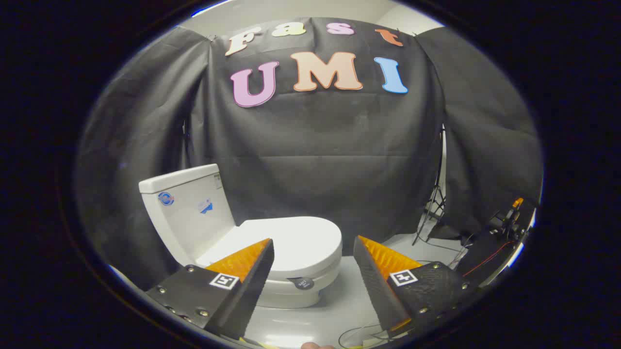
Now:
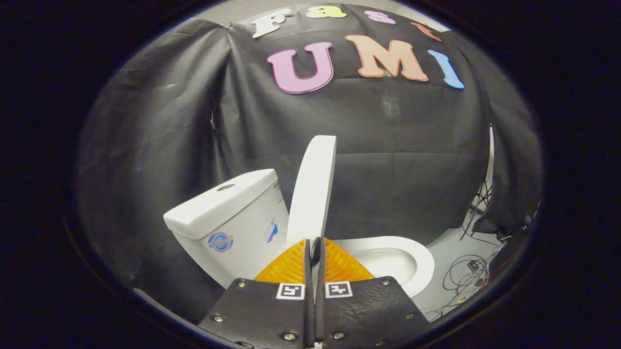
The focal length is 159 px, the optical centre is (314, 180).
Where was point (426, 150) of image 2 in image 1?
[352, 153]
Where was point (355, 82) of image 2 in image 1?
[292, 96]
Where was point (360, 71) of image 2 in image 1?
[295, 86]
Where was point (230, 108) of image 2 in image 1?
[197, 117]
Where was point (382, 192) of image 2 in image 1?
[310, 190]
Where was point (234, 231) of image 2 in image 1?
[176, 195]
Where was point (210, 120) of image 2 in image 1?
[182, 126]
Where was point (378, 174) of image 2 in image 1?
[305, 174]
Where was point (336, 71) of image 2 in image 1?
[278, 87]
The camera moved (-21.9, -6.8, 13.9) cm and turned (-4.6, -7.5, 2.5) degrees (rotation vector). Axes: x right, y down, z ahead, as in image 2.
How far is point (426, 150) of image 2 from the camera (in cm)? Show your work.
Same point in image 1: (352, 153)
Lens distortion: too large to triangulate
Depth by eye ≈ 55.7 cm
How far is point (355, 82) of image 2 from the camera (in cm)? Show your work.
Same point in image 1: (292, 96)
Lens distortion: too large to triangulate
Depth by eye ≈ 53.5 cm
